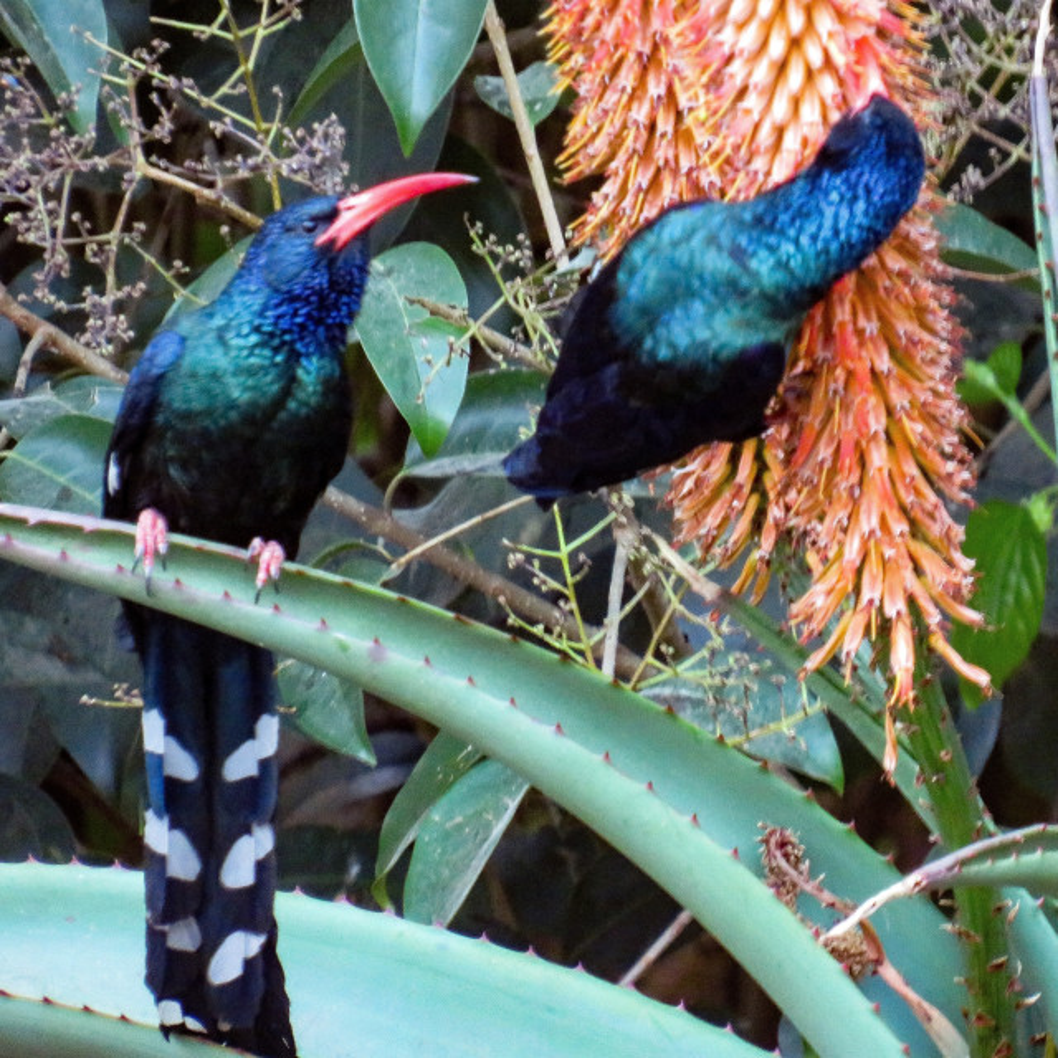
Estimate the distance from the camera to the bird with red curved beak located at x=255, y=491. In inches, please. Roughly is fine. 31 inches
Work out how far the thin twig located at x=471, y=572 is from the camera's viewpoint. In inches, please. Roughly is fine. 36 inches
